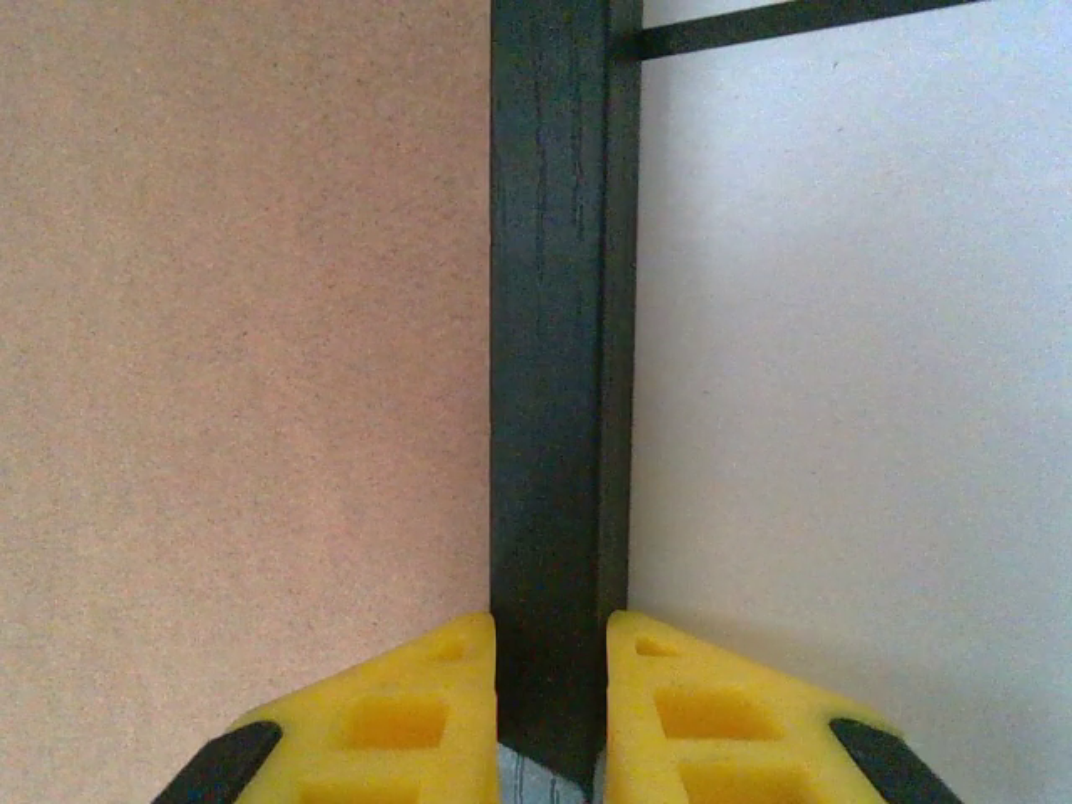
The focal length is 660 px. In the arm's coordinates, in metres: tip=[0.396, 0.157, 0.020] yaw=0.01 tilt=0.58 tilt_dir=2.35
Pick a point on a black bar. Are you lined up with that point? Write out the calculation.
Black bar: pixel (563, 57)
Where the gripper would land: (550, 653)
Offset right in the picture: about 0.008 m
Offset up in the picture: about 0.076 m
Picture right, in the arm's axes = (cos(yaw), sin(yaw)) = (cos(0.01), sin(0.01)) = (1.000, 0.010)
Picture up, in the arm's axes = (-sin(yaw), cos(yaw)) = (-0.010, 1.000)
Move = offset right * picture right + offset up * picture up = 0.008 * (1.000, 0.010) + 0.076 * (-0.010, 1.000) = (0.007, 0.076) m
Goal = tip + move = (0.396, 0.157) + (0.007, 0.076) = (0.403, 0.233) m
Distance to move = sqrt(0.007^2 + 0.076^2) = 0.076 m
Lined up (within 0.02 m)? 0.076 >= 0.02, so no
